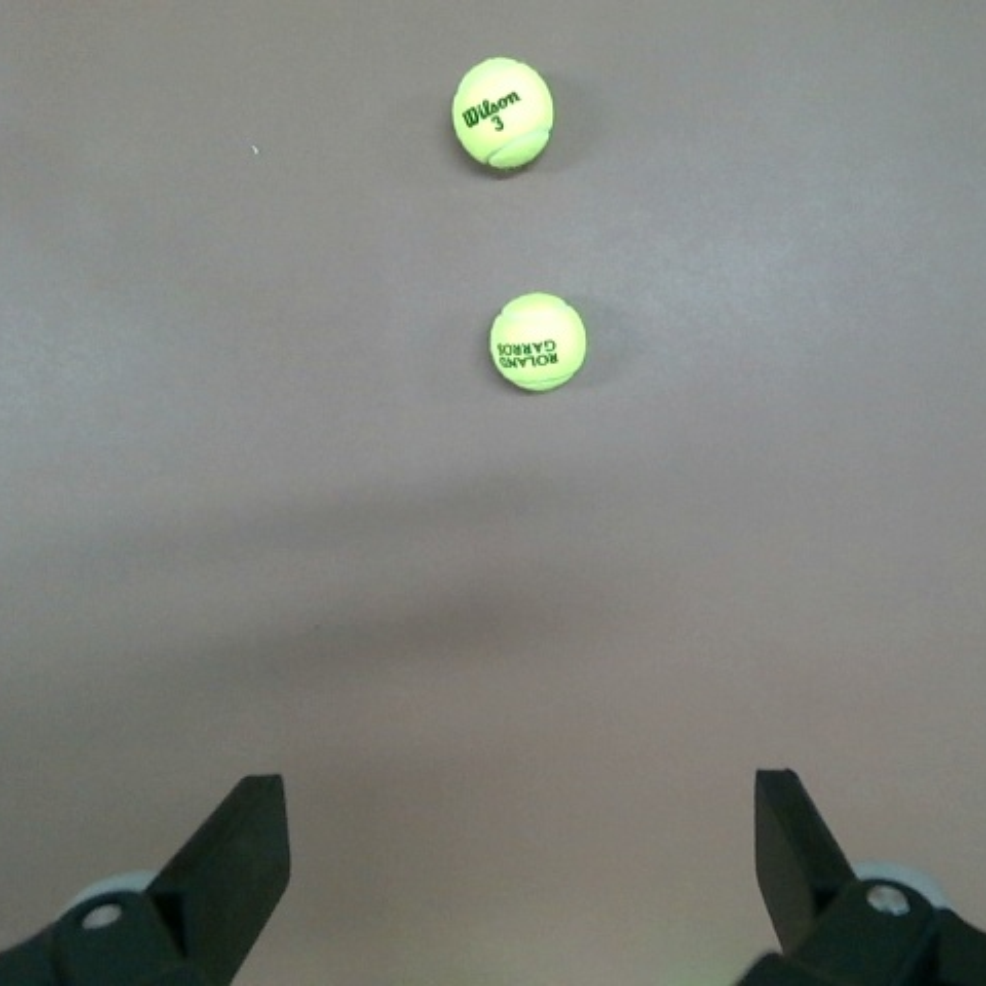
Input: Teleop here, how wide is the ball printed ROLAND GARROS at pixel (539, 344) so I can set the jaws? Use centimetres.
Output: 6.7 centimetres
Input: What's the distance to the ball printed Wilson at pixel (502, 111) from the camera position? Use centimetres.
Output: 51.8 centimetres
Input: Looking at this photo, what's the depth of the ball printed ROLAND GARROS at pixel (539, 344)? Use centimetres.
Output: 54.4 centimetres
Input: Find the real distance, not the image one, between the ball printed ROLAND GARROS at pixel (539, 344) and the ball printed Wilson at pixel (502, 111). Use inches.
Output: 6.0 inches
